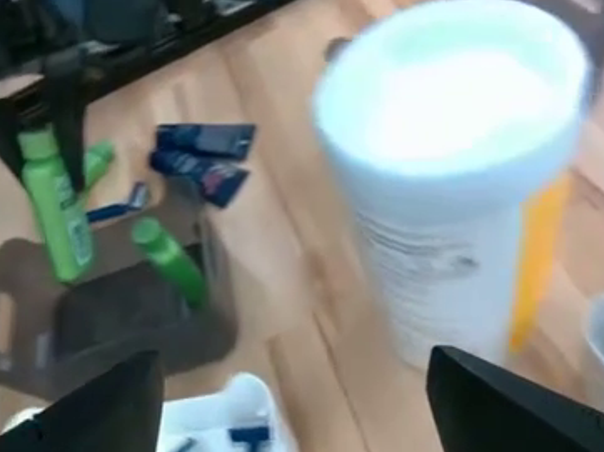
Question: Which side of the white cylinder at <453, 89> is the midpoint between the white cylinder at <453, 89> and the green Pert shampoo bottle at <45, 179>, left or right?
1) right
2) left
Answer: 2

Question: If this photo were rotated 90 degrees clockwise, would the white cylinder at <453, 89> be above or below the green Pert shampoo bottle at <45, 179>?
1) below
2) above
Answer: 1

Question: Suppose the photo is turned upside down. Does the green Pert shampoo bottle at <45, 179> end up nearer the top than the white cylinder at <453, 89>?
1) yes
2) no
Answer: 1

